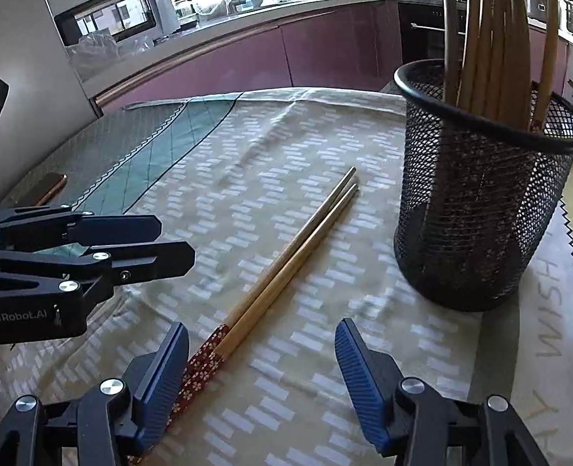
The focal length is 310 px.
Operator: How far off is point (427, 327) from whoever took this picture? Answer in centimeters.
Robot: 13.0 cm.
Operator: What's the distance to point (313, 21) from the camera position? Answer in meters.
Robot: 1.085 m.
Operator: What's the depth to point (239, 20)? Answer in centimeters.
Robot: 77.1 cm.
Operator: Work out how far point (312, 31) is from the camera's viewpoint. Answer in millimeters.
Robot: 1104 mm.
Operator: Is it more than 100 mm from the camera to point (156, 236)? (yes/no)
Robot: Yes.
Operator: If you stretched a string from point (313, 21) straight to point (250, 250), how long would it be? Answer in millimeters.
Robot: 1293 mm.
